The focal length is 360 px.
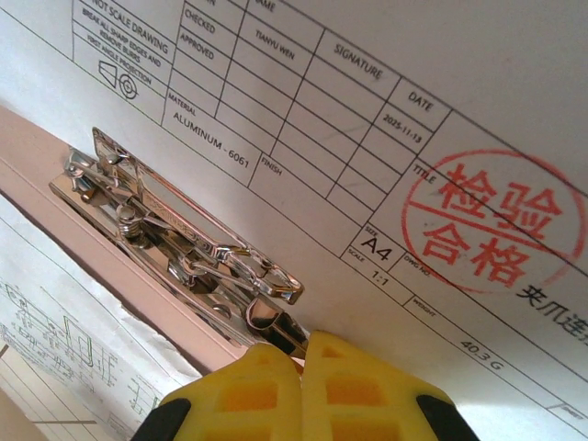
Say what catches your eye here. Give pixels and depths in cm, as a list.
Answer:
- stamped title-block sheet (386, 157): 6.2 cm

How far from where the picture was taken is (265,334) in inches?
3.95

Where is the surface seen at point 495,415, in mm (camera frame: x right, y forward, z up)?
(44, 79, -42)

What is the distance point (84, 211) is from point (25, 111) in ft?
0.117

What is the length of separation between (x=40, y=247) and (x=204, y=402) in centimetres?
14.1

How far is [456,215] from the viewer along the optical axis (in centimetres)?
6.1

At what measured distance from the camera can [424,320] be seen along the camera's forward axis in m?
0.074

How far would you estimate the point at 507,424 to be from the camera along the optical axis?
7.8cm

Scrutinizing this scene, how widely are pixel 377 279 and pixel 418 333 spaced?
0.015 meters

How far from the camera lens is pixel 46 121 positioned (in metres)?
0.111

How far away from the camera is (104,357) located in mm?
192

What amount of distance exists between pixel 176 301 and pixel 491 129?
106mm

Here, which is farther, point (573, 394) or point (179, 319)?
point (179, 319)

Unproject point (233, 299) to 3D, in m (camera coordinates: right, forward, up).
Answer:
(-0.017, 0.103, -0.021)

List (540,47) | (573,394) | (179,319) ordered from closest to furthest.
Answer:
1. (540,47)
2. (573,394)
3. (179,319)

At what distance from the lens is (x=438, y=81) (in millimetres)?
52

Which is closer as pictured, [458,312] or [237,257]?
[458,312]

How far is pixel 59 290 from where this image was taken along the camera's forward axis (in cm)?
17.7
